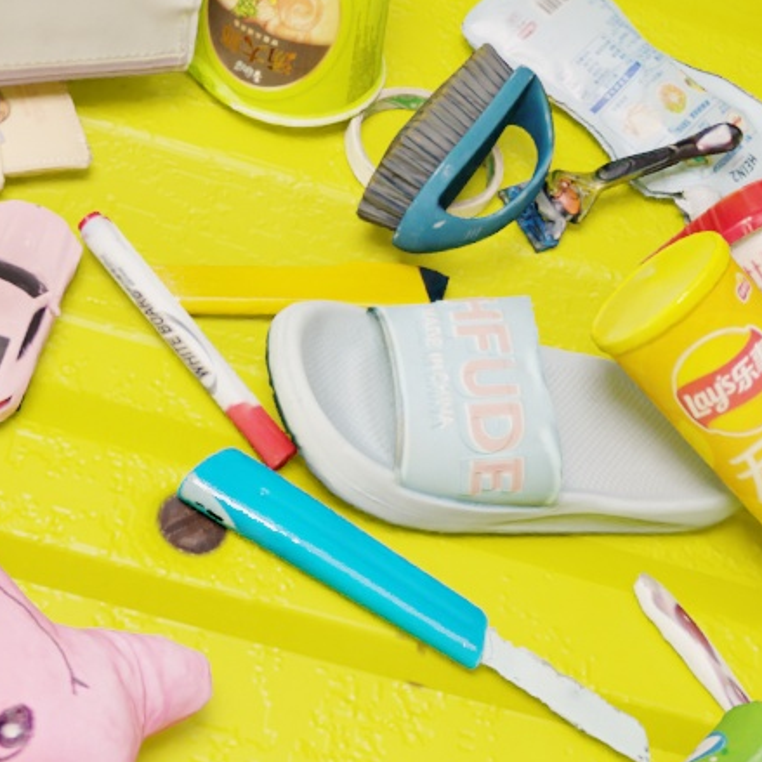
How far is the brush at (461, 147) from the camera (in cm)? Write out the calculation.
Edges: (538, 80), (396, 246)
True span across the view: about 11.0 cm
Span in the image = sqrt((538 - 396)^2 + (246 - 80)^2) = 218 px
Focal length: about 1590 px
Distance = focal length * true span / span in the image = 1590 * 11.0 / 218 = 80.2 cm
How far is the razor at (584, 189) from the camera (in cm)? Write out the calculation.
Edges: (525, 236), (733, 123)
True span across the view: about 12.7 cm
Span in the image = sqrt((733 - 525)^2 + (236 - 123)^2) = 237 px
Distance = focal length * true span / span in the image = 1590 * 12.7 / 237 = 85.2 cm
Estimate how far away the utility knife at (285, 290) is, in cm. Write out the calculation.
Edges: (173, 292), (447, 285)
True span across the view: about 13.1 cm
Span in the image = sqrt((447 - 173)^2 + (292 - 285)^2) = 274 px
Distance = focal length * true span / span in the image = 1590 * 13.1 / 274 = 76.0 cm
